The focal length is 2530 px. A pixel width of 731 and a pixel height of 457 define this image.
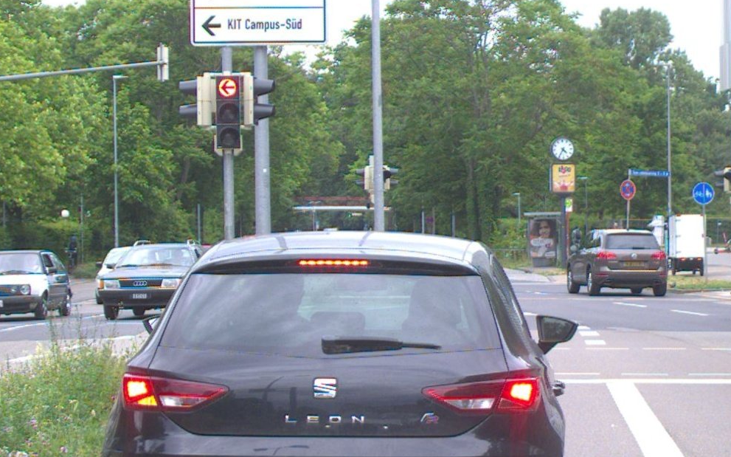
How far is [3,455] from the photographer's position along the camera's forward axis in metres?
13.0

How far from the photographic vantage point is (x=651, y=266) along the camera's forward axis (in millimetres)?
61567

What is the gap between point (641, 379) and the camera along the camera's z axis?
2349 centimetres

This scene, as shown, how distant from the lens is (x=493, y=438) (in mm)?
8577

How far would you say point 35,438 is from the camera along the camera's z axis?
1309 centimetres

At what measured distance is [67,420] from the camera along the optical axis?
15.4m

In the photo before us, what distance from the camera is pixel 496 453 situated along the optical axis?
8.59 meters

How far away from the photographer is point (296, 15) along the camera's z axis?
3241 cm

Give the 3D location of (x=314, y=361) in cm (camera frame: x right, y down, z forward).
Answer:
(-17, 45, 866)

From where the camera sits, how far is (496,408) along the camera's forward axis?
8634 millimetres
